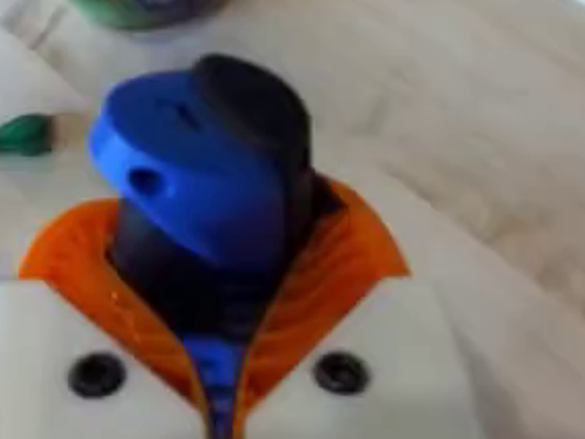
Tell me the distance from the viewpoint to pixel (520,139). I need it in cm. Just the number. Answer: 55.2
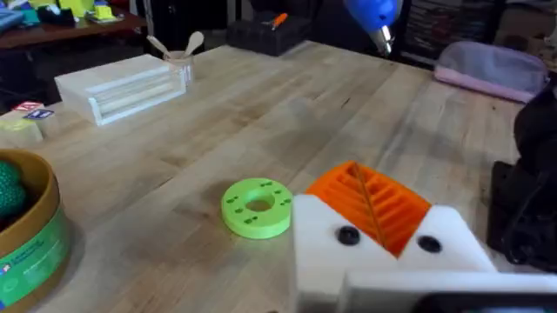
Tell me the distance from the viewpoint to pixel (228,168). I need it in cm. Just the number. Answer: 46.8
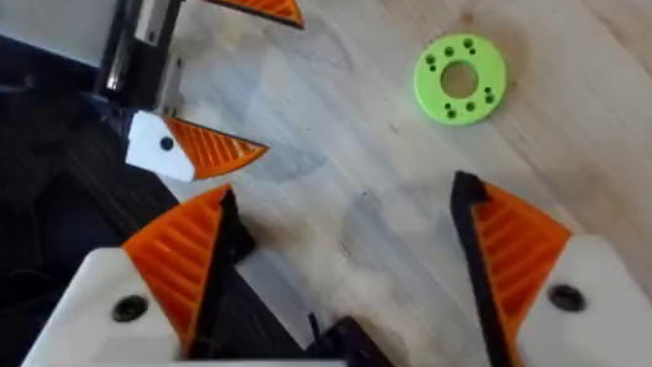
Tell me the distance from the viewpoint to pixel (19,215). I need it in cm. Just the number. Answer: 159.0
